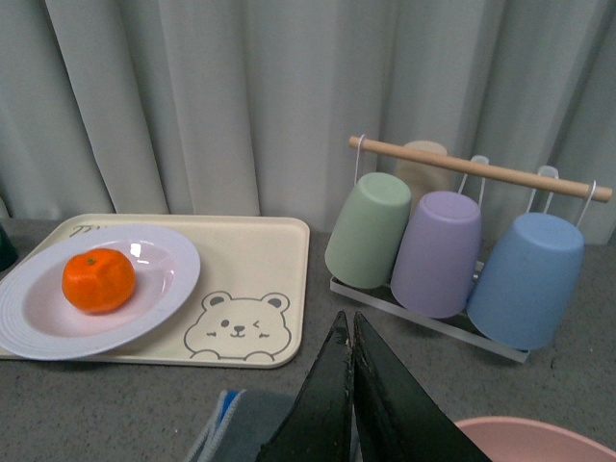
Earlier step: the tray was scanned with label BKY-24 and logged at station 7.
Operator: From where this photo was taken, how far away is the spot at pixel 157,360? Measure in centimeters.
Robot: 37.7
Operator: Based on this photo, what's the distance between the spot at pixel 62,314 and the cup rack at 481,169? Measure in centimeters.
Robot: 48.7
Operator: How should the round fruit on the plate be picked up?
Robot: Gently, without squeezing it
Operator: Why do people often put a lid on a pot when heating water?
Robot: A lid keeps the heat in, so the water boils sooner.
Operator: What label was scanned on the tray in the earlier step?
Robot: BKY-24
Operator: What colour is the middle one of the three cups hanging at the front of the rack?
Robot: The middle cup is light purple.
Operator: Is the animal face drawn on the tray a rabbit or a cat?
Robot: Bear
Operator: Depth estimate for the spot at pixel 62,314, please. Measure in centimeters.
Robot: 43.4
